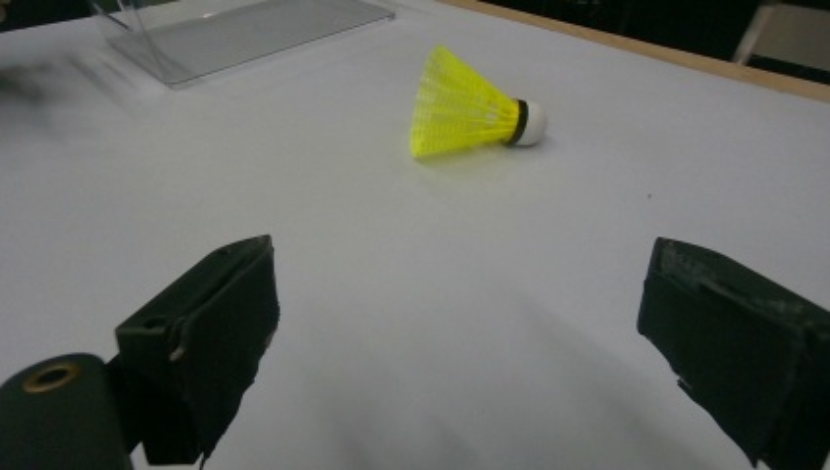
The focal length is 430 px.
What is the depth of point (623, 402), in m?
0.15
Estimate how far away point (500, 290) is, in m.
0.19
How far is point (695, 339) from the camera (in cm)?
7.6
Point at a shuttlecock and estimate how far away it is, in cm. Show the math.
Location: (464, 116)
Endpoints: (415, 100), (523, 100)
Size in the image = 523 − 415 = 108 px
True size ≈ 6.5 cm
Distance = focal length × true size / size in the image = 430 × 6.5 / 108 = 25.9 cm
